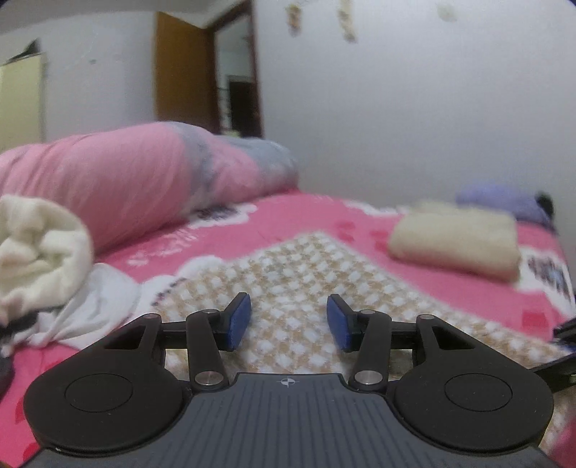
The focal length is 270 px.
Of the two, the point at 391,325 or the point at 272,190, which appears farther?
the point at 272,190

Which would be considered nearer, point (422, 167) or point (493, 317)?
point (493, 317)

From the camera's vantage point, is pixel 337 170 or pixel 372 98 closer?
pixel 372 98

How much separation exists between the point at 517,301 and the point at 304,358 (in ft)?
1.113

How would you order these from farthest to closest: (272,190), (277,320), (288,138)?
1. (288,138)
2. (272,190)
3. (277,320)

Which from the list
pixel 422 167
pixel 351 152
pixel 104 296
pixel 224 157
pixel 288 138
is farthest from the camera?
pixel 288 138

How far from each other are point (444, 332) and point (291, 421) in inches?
2.37

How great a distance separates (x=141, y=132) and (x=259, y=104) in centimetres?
162.2

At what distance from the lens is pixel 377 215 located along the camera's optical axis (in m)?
0.662

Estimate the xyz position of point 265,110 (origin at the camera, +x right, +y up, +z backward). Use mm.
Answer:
(-197, 978, -1916)

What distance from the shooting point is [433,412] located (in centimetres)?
4.7

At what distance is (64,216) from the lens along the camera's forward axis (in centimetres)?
33.9

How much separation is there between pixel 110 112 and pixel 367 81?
6.540 ft

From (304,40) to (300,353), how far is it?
192.3 cm

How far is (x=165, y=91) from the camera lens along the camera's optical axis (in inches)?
71.11

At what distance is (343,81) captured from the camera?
139.0 centimetres

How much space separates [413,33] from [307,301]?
1524mm

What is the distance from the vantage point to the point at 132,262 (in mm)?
469

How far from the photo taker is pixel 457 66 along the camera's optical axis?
0.923 m

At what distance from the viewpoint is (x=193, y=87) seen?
2.096 m

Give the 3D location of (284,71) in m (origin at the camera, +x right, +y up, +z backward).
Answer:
(-0.044, 1.178, -1.663)

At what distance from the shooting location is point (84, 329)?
0.883ft

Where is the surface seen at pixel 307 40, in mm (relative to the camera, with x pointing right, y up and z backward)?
(106, 1308, -1442)
